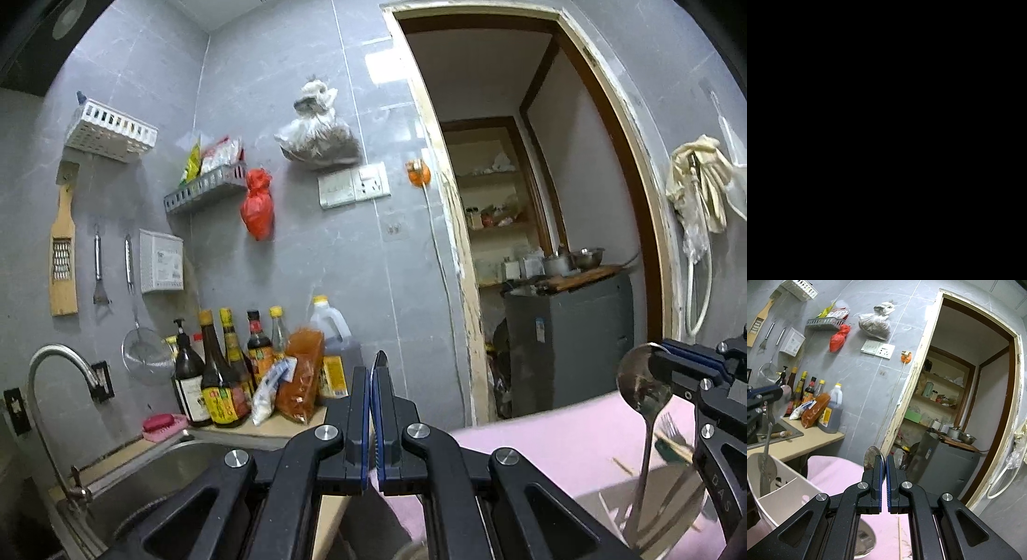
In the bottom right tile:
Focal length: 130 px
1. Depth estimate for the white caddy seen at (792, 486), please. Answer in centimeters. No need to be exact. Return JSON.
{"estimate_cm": 13}
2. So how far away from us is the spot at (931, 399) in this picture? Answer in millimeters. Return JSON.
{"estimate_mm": 1873}
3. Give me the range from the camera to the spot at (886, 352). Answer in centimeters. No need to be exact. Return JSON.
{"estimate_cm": 64}
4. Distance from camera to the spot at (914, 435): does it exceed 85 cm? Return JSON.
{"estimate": true}
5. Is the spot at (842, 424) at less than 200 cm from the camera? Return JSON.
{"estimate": true}
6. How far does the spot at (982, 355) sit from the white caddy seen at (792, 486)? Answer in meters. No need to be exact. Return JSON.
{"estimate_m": 2.38}
